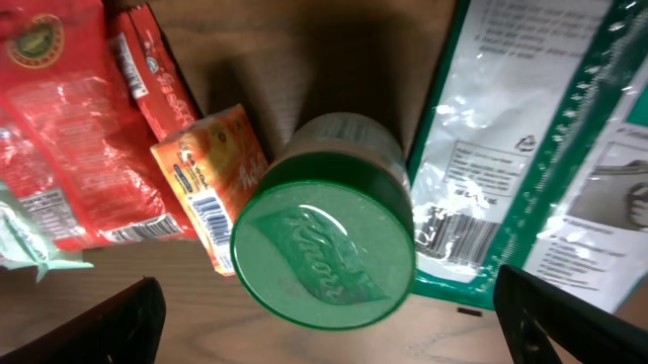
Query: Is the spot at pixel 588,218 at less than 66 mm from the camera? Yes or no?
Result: no
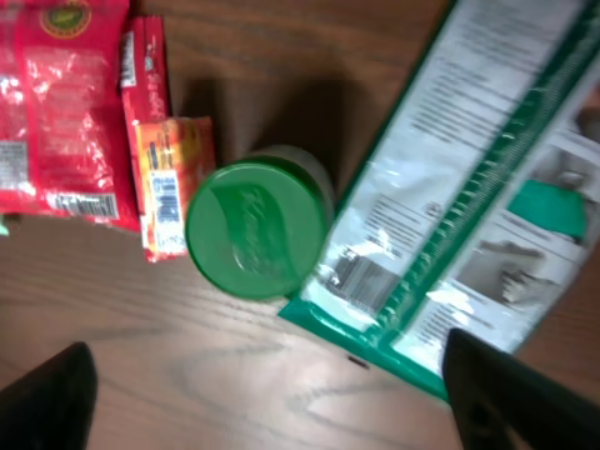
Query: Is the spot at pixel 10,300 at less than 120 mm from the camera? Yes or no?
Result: no
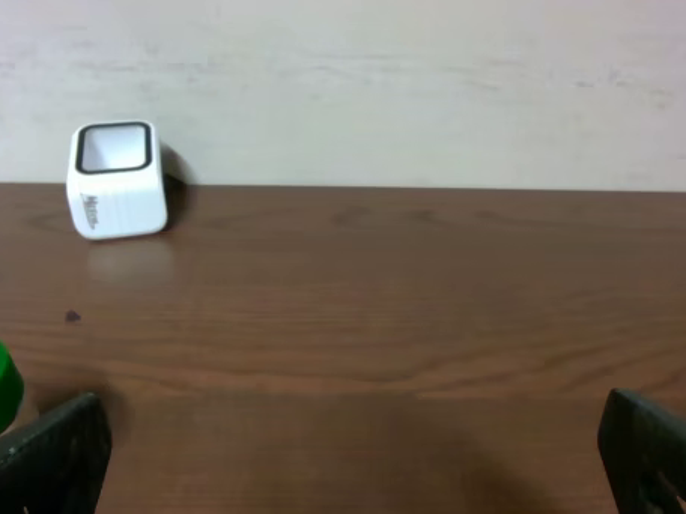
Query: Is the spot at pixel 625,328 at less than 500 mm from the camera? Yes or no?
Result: yes
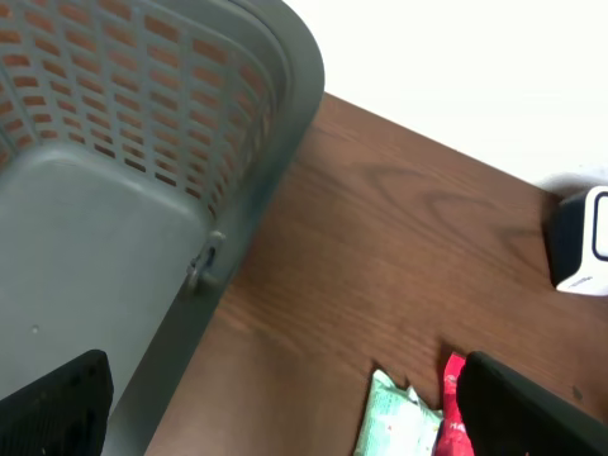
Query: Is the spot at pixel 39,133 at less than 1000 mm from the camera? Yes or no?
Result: yes
